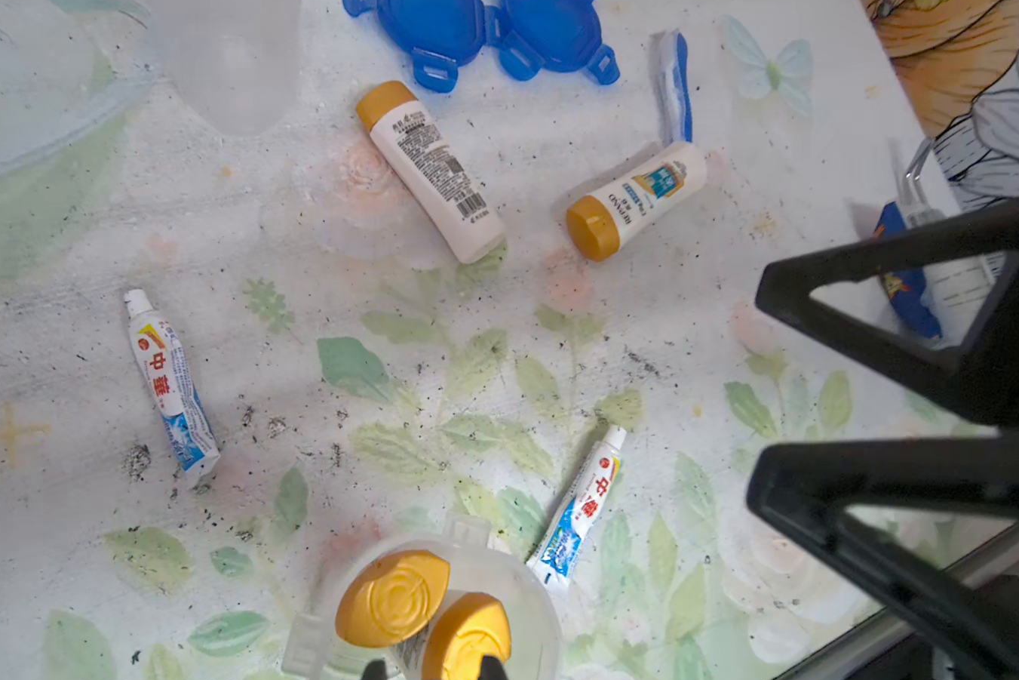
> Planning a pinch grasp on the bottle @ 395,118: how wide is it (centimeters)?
3.4
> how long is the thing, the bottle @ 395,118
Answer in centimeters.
12.4
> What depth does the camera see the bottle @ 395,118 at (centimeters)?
32.1
